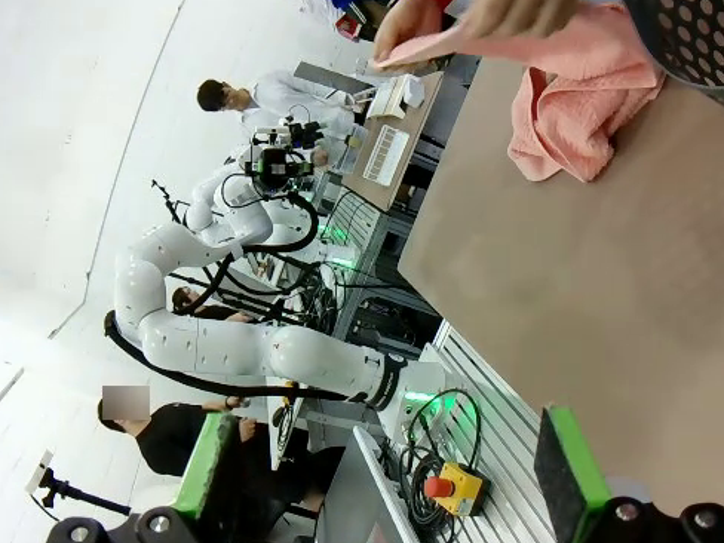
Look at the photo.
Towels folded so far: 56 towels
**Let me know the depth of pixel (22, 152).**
3.45 metres

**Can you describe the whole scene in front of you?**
I see a workspace turned on its side, with a white robot arm, cables and metal frames beside a brown tabletop. Someone's hands are holding a pink cloth over the tabletop. Other people are in the background near a pale wall, including one in a white top at another table.

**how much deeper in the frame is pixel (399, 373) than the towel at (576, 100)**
0.48 metres

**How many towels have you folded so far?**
I have folded 56 towels so far.

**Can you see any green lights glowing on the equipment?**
Yes, near the robot arm's base.

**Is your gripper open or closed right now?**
My gripper is open, with its two green-edged fingers spread apart.

